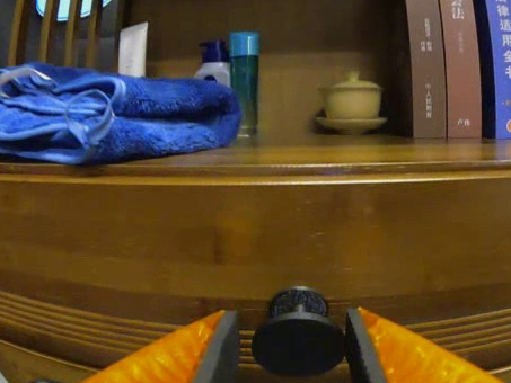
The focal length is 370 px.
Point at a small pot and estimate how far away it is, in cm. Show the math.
Location: (351, 98)
Edge pixels: (323, 95), (380, 95)
Size in the image = 380 - 323 = 57 px
True size ≈ 6.7 cm
Depth = focal length * true size / size in the image = 370 * 6.7 / 57 = 43.5 cm
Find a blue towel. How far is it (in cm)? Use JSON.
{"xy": [170, 126], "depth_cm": 22.0}
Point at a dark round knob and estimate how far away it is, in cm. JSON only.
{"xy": [296, 337], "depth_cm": 12.6}
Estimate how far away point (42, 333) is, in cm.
16.8
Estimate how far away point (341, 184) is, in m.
0.164
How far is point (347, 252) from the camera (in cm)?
16.9
